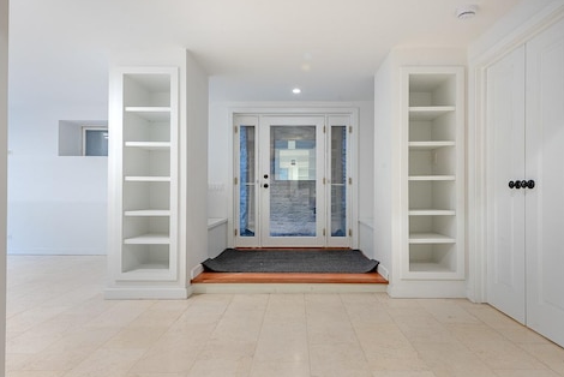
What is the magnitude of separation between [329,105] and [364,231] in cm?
201

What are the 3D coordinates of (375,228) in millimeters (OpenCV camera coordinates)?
(1077, 472, 3979)

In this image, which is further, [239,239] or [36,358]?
[239,239]

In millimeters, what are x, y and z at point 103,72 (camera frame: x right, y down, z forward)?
(-2105, -1360, 4155)

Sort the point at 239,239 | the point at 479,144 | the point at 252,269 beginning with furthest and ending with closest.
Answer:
the point at 239,239 → the point at 252,269 → the point at 479,144

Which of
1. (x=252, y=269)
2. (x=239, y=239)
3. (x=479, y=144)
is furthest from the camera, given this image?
(x=239, y=239)

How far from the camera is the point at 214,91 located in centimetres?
488

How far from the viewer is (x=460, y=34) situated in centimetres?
311

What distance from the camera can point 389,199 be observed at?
346 centimetres

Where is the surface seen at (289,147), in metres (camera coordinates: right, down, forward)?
(0.13, -0.65, 5.57)

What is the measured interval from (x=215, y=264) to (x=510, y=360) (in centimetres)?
300

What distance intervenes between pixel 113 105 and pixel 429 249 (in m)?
3.66

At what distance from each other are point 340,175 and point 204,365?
4018 mm

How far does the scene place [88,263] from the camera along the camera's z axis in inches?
199

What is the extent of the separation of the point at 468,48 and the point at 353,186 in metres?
2.56

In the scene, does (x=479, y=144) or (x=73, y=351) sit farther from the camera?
(x=479, y=144)

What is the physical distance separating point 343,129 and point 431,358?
4005mm

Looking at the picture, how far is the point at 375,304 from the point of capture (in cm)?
314

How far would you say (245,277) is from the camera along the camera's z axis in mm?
3564

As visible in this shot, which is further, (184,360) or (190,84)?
(190,84)

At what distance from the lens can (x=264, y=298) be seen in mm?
3336

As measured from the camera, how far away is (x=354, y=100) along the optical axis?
5.33 meters

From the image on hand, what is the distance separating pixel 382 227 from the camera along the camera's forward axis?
3.69m
